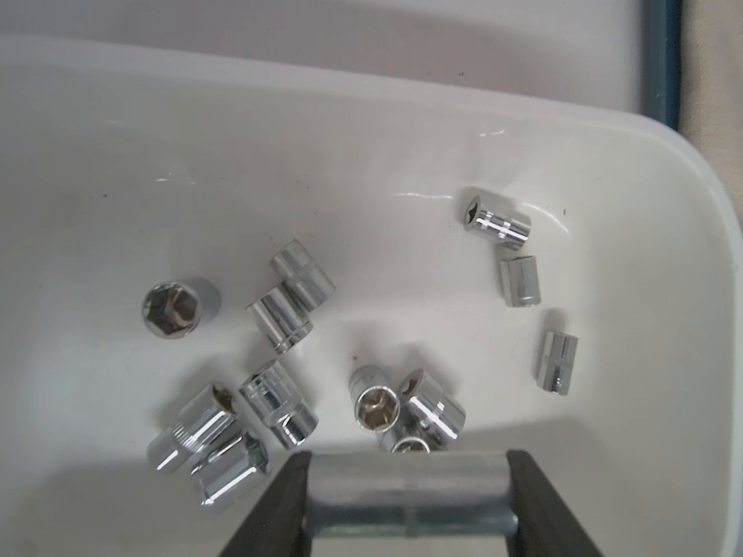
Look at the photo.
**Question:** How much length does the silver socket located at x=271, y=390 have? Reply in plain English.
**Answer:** The true length of the silver socket located at x=271, y=390, not its pixel size, is 1.3 inches.

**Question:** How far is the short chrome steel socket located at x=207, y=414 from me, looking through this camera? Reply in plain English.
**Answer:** In this image, the depth of the short chrome steel socket located at x=207, y=414 is roughly 5.5 inches.

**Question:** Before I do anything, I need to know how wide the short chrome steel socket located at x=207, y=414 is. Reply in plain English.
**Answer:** Measured across, the short chrome steel socket located at x=207, y=414 comes to 0.6 inches.

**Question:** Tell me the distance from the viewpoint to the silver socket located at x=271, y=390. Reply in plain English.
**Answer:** The silver socket located at x=271, y=390 sits 5.8 inches from the camera.

